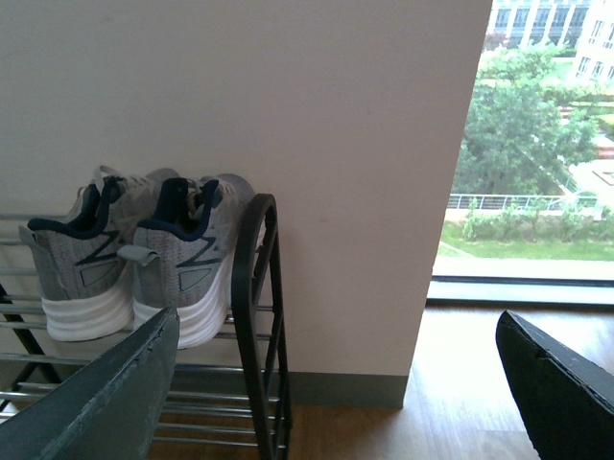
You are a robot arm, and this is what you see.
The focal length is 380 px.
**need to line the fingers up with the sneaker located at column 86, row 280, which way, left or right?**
left

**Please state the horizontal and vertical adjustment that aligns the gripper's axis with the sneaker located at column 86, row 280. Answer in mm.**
191mm to the left, 121mm down

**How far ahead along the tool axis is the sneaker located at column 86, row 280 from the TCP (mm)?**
177mm

